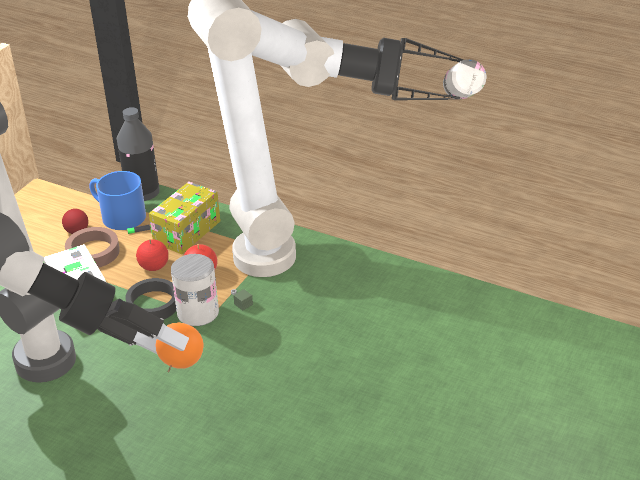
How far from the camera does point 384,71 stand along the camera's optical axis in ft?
6.459

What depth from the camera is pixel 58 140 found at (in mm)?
3997

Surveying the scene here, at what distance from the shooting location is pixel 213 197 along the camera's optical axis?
2099mm

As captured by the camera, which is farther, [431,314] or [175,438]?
[431,314]

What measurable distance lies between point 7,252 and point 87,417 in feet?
1.355

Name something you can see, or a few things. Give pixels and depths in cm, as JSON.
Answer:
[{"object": "can", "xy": [195, 289], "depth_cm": 184.8}]

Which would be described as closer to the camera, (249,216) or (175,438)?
(175,438)

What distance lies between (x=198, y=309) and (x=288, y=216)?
23.6 cm

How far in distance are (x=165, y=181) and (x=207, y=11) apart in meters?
2.104

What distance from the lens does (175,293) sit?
6.156 ft

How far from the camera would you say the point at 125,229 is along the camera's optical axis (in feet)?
7.004

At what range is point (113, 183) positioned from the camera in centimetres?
216.3

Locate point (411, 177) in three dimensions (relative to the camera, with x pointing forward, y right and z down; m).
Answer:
(3.742, 0.316, -0.216)

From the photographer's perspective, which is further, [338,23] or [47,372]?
[338,23]

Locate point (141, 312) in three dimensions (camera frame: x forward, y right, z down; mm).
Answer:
(1460, -240, 98)

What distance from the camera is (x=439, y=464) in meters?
1.640

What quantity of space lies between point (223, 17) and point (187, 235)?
52.2cm

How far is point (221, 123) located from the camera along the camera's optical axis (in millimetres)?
4062
